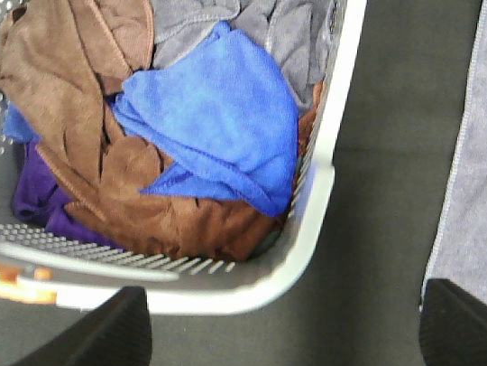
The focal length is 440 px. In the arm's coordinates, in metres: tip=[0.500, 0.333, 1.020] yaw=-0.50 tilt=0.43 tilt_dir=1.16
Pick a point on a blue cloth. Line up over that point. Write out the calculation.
Blue cloth: at (216, 117)
Where the gripper would land: (285, 275)
Gap right in the image ≈ -0.057 m
Gap up in the image ≈ 0.109 m
Image right, in the arm's axes = (cos(yaw), sin(yaw)) = (cos(-0.50), sin(-0.50)) = (0.878, -0.479)
Image up, in the arm's axes = (-sin(yaw), cos(yaw)) = (0.479, 0.878)
Move = gap right × image right + gap up × image up = -0.057 × (0.878, -0.479) + 0.109 × (0.479, 0.878) = (0.002, 0.123) m
Goal = tip + move = (0.500, 0.333) + (0.002, 0.123) = (0.502, 0.456) m
Length of the move = √(0.002² + 0.123²) = 0.123 m
Lined up already (within 0.02 m)? 0.123 ≥ 0.02, so no
